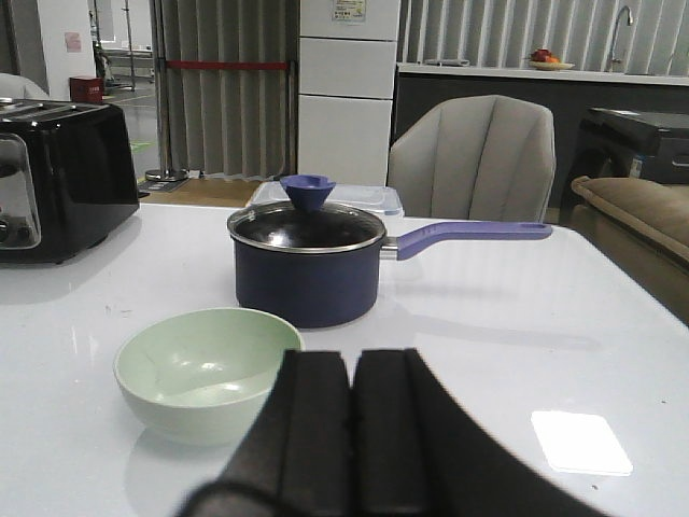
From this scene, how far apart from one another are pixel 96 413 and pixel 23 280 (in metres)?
0.29

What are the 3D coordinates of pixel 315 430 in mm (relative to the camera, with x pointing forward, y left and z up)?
(86, 4, -30)

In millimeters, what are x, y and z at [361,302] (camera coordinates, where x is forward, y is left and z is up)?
(566, -22, -60)

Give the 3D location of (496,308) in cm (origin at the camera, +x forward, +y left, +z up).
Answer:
(61.7, -18.1, -7.3)

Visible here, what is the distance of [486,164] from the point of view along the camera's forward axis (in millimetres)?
1570

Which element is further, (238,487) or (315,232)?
(315,232)

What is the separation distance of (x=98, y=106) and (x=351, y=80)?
2.60m

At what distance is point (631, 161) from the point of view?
1.79 m

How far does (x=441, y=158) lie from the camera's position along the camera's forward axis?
1.61m

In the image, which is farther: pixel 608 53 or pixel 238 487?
pixel 608 53

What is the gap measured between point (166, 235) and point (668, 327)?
0.66 m

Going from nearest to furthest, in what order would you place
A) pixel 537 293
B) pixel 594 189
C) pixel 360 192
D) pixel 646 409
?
pixel 646 409 < pixel 537 293 < pixel 360 192 < pixel 594 189

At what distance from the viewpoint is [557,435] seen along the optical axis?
1.360 ft

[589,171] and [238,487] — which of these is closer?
[238,487]

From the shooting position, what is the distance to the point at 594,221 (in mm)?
1628

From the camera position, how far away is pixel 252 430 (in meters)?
0.09

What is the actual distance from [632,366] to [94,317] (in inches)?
21.18

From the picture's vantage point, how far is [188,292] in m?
0.62

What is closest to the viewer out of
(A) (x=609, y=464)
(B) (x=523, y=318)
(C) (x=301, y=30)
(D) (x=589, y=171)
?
(A) (x=609, y=464)

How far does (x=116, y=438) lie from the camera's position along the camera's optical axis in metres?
0.39

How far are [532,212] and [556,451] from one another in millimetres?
1096

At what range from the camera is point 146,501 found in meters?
0.34

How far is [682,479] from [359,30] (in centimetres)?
306.4
